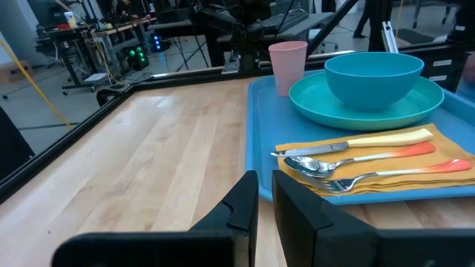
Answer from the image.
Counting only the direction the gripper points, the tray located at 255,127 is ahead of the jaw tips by 0.302m.
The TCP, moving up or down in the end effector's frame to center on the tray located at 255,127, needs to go 0.072m down.
